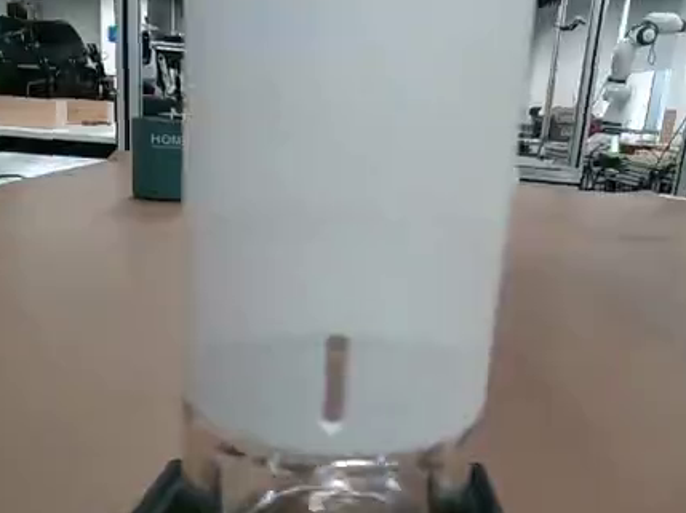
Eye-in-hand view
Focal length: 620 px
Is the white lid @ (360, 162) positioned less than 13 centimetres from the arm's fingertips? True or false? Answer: true
